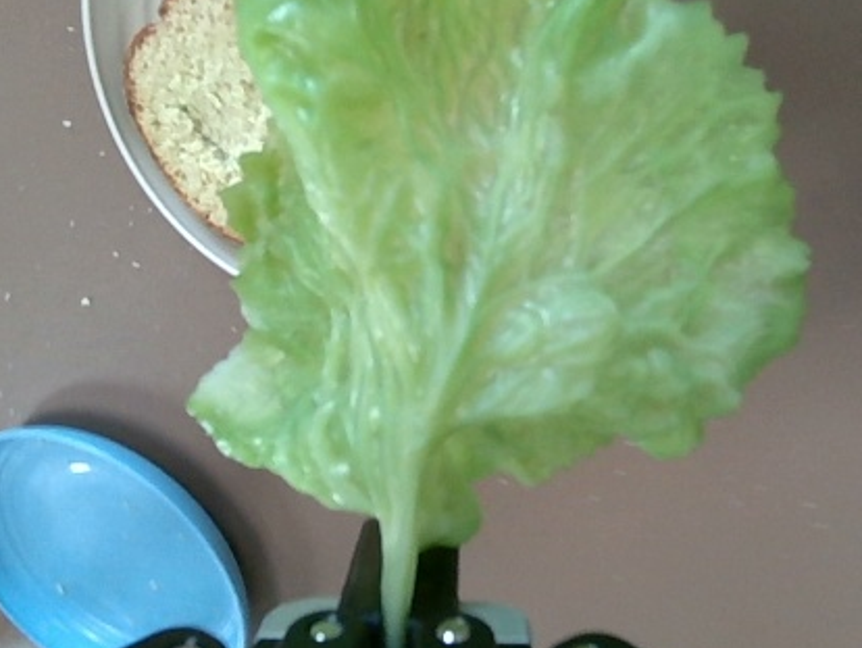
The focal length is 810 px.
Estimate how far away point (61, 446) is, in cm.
44.8
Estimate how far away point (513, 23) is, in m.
0.156
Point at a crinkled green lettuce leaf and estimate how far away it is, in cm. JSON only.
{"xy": [484, 234], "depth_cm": 14.9}
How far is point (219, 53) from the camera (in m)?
0.304
